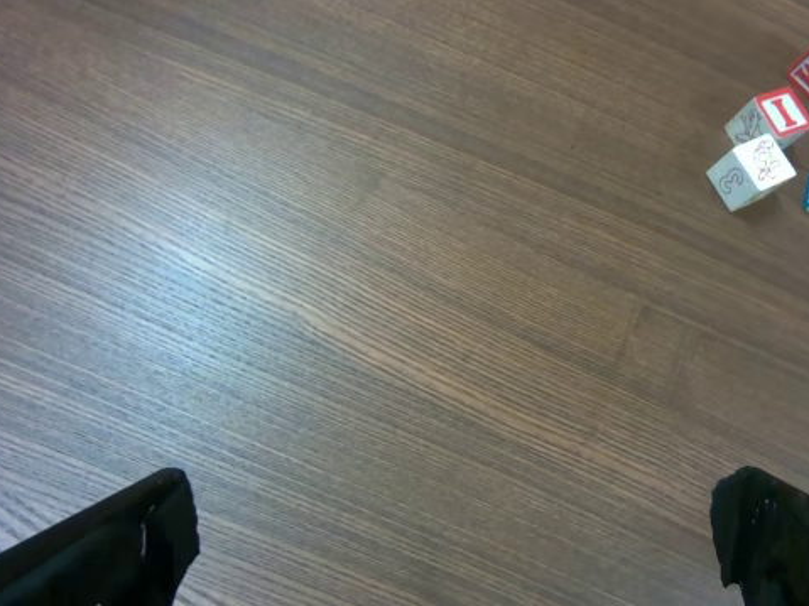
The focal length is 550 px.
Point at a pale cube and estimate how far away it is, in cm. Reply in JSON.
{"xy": [754, 169], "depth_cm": 31.3}
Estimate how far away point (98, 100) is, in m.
0.29
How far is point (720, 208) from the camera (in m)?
0.34
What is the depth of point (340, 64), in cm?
32.2
